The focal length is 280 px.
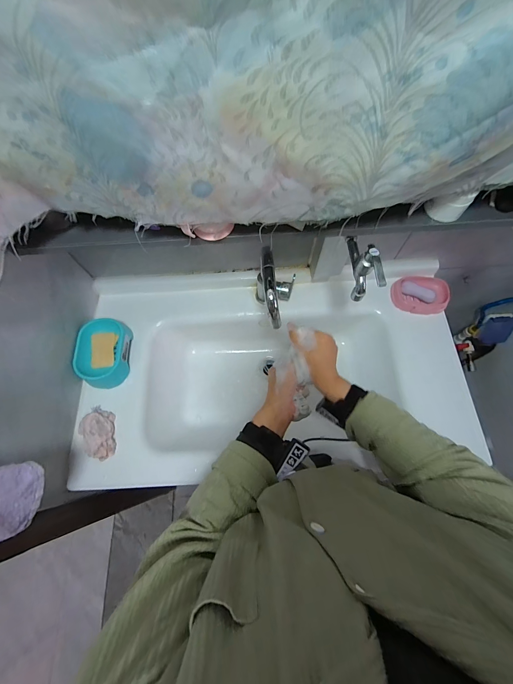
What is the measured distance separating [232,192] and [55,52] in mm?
188

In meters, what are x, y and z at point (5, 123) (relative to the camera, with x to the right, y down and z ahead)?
(-0.261, -0.227, 0.296)

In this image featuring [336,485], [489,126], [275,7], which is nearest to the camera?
[275,7]

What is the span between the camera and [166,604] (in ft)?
0.817

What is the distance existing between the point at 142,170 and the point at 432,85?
300 millimetres

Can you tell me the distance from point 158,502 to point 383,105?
1.509 metres

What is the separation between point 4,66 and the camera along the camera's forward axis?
248mm

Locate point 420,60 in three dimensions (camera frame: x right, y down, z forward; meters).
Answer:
(0.143, -0.246, 0.249)

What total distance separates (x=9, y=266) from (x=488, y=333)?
5.126ft

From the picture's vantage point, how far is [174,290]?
741 mm

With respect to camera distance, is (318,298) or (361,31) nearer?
(361,31)

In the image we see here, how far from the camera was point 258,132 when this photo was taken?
0.296 metres

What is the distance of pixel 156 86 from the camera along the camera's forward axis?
0.844ft

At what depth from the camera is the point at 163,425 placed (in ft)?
2.330

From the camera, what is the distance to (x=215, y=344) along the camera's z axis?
2.690 ft

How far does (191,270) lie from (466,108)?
0.603 meters

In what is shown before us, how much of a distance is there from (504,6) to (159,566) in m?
0.582

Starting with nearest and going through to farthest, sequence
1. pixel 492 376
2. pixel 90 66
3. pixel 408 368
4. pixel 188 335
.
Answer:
pixel 90 66 → pixel 408 368 → pixel 188 335 → pixel 492 376

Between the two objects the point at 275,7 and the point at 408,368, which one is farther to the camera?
the point at 408,368

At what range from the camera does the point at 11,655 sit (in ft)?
3.654

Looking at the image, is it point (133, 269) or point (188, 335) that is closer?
point (133, 269)

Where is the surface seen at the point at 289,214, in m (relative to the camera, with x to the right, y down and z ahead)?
(0.045, -0.175, 0.391)

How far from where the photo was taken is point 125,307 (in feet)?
2.396
